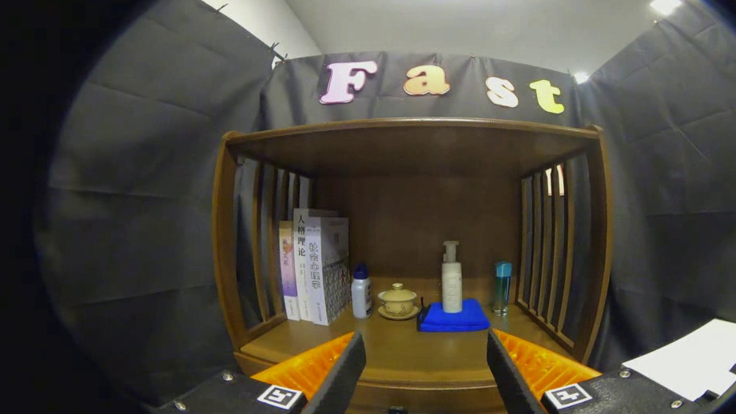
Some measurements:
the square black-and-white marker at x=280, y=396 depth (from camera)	6.4 centimetres
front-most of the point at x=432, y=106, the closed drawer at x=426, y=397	the closed drawer at x=426, y=397
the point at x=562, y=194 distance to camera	35.7 centimetres
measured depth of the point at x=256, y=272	42.7 centimetres
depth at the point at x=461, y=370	28.2 centimetres
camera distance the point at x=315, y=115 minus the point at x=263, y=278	72.9 centimetres
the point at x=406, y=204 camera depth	62.5 centimetres
